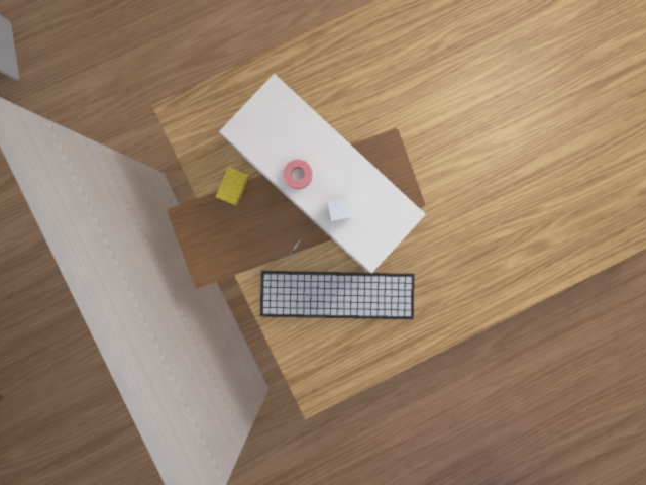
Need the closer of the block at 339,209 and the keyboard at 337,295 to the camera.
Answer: The block
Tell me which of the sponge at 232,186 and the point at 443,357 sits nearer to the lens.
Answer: The sponge at 232,186
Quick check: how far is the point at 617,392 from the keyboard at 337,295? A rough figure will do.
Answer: Approx. 149 centimeters
